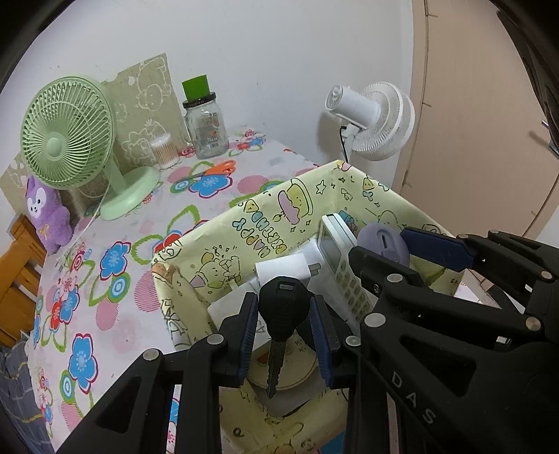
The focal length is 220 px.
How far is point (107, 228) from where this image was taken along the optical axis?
329mm

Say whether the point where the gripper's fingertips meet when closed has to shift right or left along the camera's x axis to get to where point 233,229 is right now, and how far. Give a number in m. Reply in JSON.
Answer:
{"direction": "left", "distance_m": 0.038}

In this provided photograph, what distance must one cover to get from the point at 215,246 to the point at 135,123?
478mm

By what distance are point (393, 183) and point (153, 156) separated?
1.271 metres

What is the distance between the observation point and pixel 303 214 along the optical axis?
0.668ft

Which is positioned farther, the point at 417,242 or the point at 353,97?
the point at 353,97

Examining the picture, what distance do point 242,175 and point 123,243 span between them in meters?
0.246

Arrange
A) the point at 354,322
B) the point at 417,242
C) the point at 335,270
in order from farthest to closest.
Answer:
the point at 335,270 > the point at 354,322 > the point at 417,242

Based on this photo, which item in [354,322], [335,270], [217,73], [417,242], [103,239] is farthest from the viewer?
[217,73]

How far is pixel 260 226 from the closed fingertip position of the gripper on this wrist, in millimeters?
74

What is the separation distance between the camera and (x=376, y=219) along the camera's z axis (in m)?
0.184

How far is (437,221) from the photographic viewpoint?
99.4 cm

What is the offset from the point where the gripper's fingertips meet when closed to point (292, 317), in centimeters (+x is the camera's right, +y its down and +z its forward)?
(0.6, 0.7, -1.4)

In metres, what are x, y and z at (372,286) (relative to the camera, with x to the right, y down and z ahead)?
(0.044, 0.020, 0.096)

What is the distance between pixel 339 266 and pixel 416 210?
8.7 cm

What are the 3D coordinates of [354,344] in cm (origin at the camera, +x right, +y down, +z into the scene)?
(2.6, 3.6, 6.8)

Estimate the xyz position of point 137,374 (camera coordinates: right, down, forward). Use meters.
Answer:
(-0.047, 0.043, 0.049)

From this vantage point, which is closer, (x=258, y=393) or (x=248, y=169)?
(x=258, y=393)

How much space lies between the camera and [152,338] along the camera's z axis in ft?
0.638

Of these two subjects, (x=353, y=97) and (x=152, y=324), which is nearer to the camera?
(x=152, y=324)

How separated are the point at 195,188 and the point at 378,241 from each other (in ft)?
1.103

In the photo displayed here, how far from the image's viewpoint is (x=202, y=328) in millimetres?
143

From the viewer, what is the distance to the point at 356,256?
0.389ft

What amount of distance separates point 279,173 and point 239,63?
1.232ft

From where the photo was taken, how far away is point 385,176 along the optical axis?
1.171 metres

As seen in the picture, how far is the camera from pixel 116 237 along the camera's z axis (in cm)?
30.9

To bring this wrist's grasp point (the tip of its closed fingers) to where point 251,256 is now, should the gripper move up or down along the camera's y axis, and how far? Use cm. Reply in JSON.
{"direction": "up", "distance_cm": 2.3}
